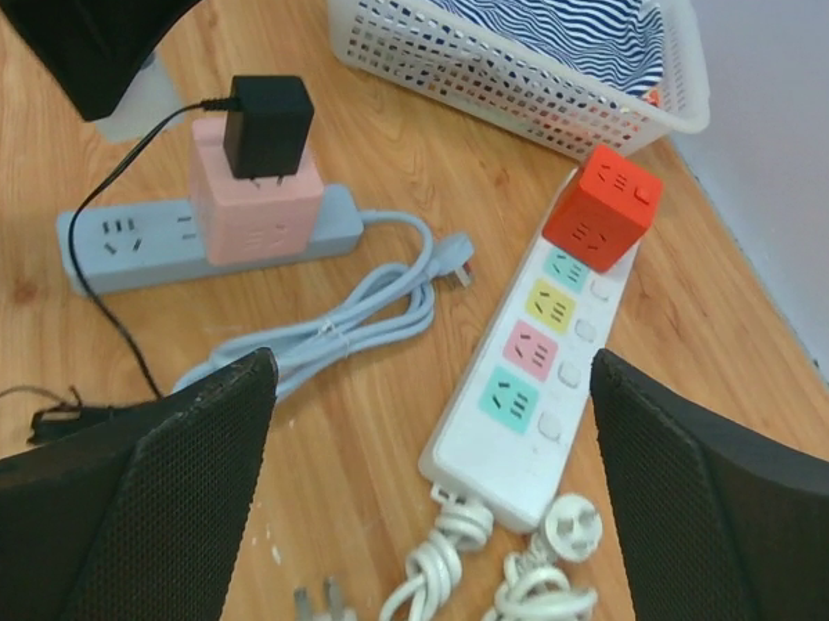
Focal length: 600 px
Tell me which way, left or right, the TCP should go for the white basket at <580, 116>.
Right
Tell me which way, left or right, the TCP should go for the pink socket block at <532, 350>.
Right
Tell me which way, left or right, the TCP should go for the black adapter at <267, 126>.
Left
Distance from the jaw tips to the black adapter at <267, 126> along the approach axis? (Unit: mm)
160 millimeters
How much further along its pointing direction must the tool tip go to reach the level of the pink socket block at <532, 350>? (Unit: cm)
14.3 centimeters
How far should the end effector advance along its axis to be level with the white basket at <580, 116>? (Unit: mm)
349 millimeters
